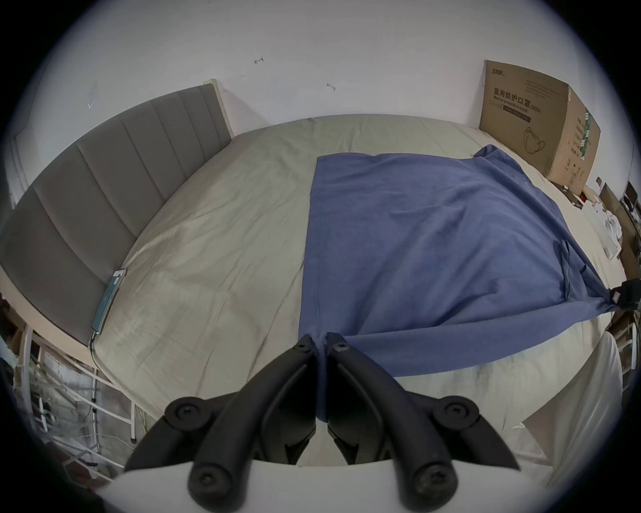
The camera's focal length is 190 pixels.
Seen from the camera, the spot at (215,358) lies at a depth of 164 mm.
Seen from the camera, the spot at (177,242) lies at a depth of 301 mm.
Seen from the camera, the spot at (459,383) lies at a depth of 120 mm.
